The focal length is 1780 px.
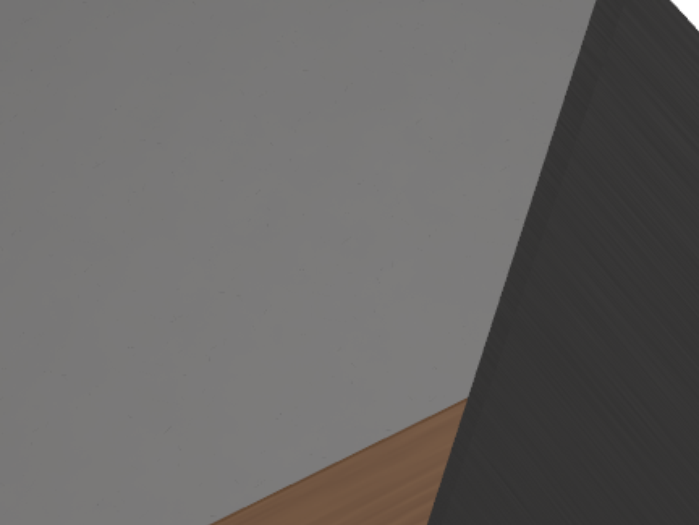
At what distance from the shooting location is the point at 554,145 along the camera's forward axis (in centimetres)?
33.8

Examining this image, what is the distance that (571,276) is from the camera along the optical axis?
1.175ft

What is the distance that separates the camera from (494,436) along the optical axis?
1.532ft

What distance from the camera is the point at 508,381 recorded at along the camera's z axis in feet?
1.41

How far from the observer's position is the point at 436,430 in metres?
0.88

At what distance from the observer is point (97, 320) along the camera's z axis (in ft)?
5.38
